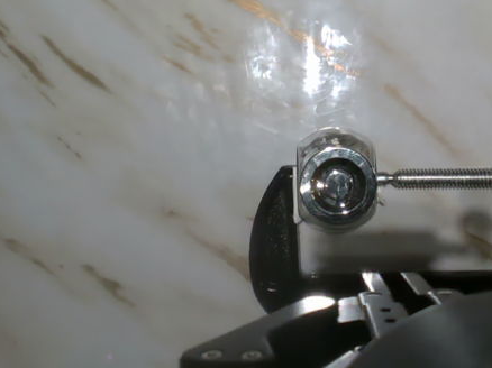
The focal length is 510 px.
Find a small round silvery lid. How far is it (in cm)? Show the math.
Pixel: (337, 184)
Endpoints: (337, 148), (337, 228)
Apparent size = 228 − 148 = 80 px
True size ≈ 5.6 cm
Depth = focal length × true size ÷ apparent size = 510 × 5.6 ÷ 80 = 35.7 cm
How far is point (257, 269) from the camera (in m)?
0.406
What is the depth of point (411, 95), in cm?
42.0
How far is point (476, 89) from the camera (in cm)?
41.8
